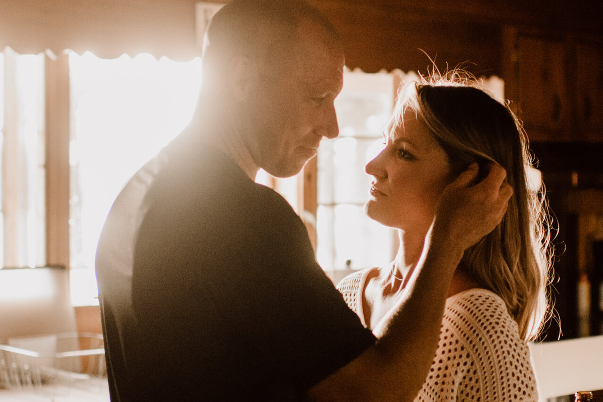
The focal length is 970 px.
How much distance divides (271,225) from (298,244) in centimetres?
4

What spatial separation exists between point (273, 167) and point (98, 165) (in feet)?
7.79

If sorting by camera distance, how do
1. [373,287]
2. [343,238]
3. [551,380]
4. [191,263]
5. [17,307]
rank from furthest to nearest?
[343,238] > [17,307] > [551,380] > [373,287] > [191,263]

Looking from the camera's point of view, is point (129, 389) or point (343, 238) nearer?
point (129, 389)

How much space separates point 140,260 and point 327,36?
39 cm

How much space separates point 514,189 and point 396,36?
98.3 inches

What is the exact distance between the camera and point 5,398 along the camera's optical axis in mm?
2940

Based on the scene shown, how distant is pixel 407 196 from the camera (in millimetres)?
1435

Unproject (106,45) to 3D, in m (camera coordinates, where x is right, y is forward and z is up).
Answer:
(-0.64, 3.26, 0.51)

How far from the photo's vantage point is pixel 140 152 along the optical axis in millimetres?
3605

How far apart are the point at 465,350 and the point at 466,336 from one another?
19 mm

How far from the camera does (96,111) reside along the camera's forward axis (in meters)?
3.56

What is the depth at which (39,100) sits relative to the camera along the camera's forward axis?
3438mm

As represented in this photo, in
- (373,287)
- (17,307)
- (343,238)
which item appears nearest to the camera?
(373,287)

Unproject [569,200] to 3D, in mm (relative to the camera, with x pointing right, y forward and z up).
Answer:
(1299, 4631, 2)

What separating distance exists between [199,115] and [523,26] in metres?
3.30

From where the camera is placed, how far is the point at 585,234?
4.71 m

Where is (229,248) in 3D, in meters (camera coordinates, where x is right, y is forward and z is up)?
(-0.08, 1.10, -0.05)

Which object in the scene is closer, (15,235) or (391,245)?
(15,235)

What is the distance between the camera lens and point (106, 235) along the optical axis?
122cm

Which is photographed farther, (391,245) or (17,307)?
(391,245)

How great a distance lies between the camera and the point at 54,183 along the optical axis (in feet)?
11.2

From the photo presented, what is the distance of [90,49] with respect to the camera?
3.23 metres
